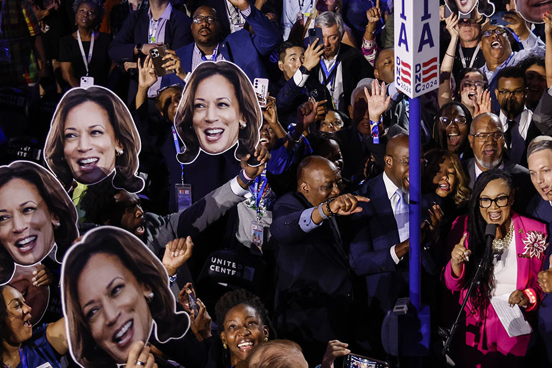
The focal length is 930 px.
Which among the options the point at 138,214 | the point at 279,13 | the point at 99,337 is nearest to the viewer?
the point at 99,337

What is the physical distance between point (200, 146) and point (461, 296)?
1813 millimetres

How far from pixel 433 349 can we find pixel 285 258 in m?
1.00

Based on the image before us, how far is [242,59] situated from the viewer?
6.84 metres

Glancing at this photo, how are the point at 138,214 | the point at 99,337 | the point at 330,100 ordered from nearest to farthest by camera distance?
the point at 99,337 < the point at 138,214 < the point at 330,100

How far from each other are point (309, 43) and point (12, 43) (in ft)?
8.38

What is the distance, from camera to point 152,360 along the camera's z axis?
3.91m

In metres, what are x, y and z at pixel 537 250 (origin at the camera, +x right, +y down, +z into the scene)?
(1.34, 0.34, 4.70)

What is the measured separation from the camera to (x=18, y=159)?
18.9ft

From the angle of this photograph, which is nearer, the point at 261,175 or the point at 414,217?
the point at 414,217

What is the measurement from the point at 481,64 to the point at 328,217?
2410 millimetres

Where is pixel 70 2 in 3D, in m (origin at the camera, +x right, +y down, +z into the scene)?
(-1.93, -1.71, 8.84)

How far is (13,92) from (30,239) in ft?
8.44

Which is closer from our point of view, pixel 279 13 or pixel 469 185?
pixel 469 185

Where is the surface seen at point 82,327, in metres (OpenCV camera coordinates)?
(-0.88, 0.66, 4.33)

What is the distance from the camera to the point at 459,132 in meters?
5.55

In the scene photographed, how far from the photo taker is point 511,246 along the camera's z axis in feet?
15.5

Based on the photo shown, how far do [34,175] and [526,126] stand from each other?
307 centimetres

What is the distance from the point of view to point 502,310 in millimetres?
4725

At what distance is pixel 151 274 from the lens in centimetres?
449

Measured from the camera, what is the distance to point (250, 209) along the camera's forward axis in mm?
5540

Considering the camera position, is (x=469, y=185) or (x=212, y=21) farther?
(x=212, y=21)

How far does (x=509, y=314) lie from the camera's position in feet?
15.5
